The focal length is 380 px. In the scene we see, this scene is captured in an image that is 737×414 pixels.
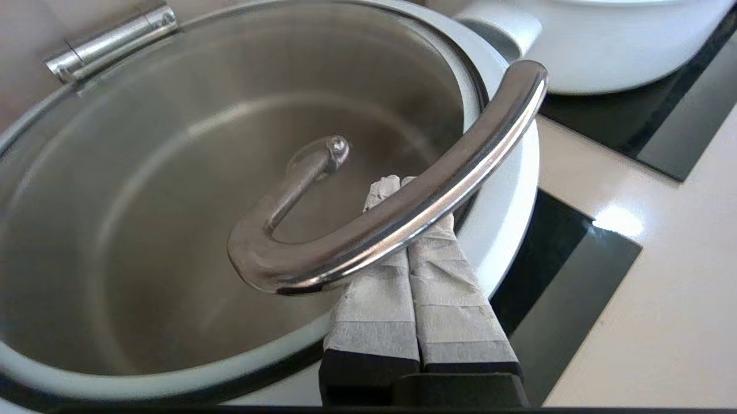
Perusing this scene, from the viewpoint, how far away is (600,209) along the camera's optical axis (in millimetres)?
328

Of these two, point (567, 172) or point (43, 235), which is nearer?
point (43, 235)

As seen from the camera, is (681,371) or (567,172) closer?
(681,371)

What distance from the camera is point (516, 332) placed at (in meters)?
0.28

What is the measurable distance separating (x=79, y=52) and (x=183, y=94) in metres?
0.08

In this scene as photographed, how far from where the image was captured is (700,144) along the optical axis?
1.155 ft

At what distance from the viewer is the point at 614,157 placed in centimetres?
35.6

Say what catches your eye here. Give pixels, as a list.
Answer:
- glass (173, 230)
- curved steel handle (403, 213)

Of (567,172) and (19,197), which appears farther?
(567,172)

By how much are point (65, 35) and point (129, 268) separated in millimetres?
218

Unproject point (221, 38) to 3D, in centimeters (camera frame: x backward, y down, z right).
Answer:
(-32.0, -15.0, -12.7)

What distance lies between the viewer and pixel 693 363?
0.26 metres

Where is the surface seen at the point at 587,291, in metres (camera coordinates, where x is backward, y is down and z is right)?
(-0.290, 0.060, 0.169)

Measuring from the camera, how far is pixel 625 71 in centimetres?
36.8

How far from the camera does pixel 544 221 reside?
327 mm

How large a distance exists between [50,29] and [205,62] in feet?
0.42

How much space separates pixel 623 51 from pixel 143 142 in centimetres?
43.7

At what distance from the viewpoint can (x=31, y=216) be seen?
24.2 cm
